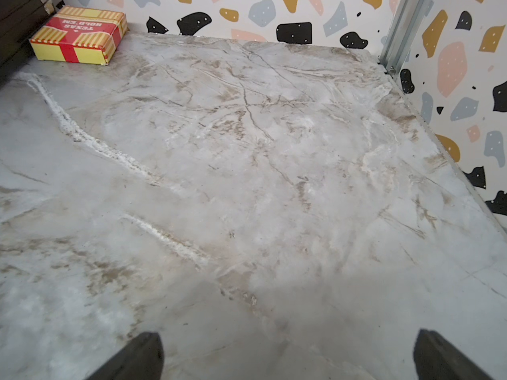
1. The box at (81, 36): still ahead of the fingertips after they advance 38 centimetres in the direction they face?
No.
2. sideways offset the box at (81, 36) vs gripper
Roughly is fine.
Estimate: 0.23 metres left.
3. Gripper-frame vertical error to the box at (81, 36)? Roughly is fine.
It's 0.10 metres up in the gripper's frame.
